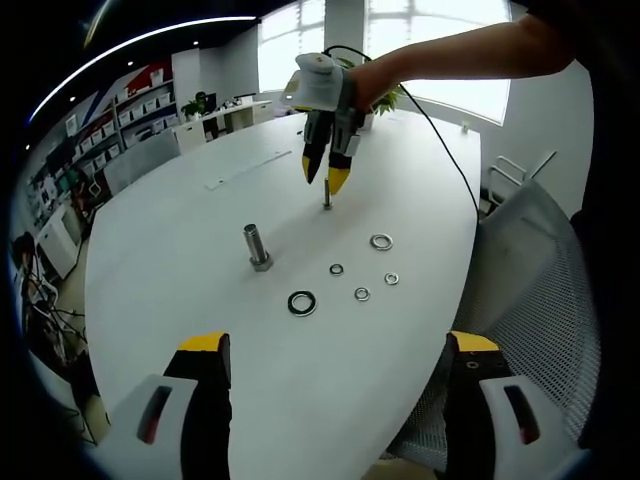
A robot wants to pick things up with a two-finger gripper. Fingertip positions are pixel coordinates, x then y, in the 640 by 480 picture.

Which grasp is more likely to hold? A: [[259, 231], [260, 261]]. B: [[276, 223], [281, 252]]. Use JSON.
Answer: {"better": "A", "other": "misses"}

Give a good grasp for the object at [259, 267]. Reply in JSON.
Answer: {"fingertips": [[243, 253], [268, 242]]}

